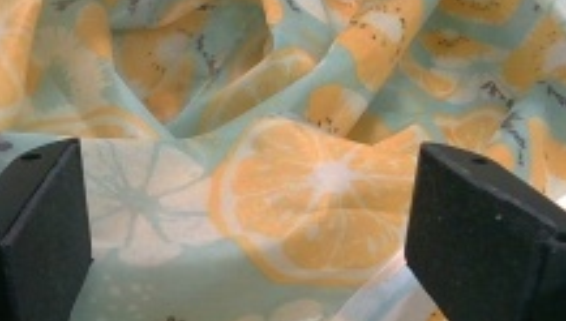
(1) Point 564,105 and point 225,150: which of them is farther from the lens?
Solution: Point 564,105.
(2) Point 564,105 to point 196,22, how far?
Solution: Around 14.5 cm.
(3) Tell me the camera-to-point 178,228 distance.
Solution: Around 14.6 cm.
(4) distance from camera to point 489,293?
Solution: Around 8.8 cm.
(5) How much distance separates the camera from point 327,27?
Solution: Around 21.4 cm.
